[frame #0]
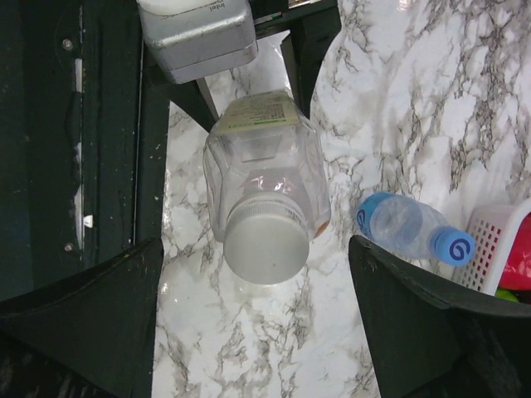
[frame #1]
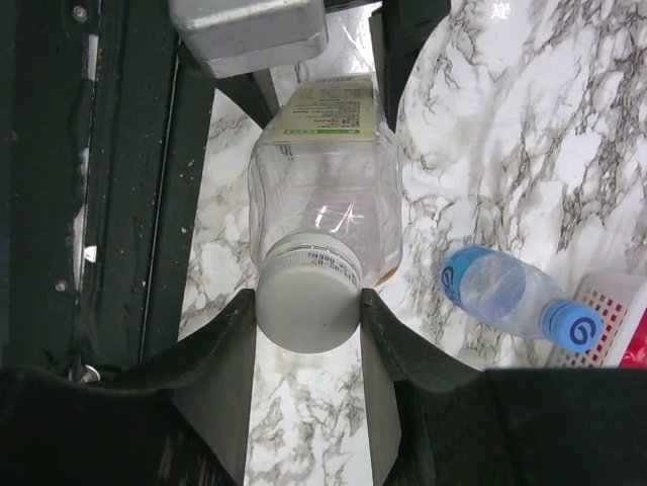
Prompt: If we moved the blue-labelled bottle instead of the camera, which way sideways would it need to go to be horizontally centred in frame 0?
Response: left

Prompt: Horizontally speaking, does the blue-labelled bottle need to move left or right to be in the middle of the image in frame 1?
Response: left

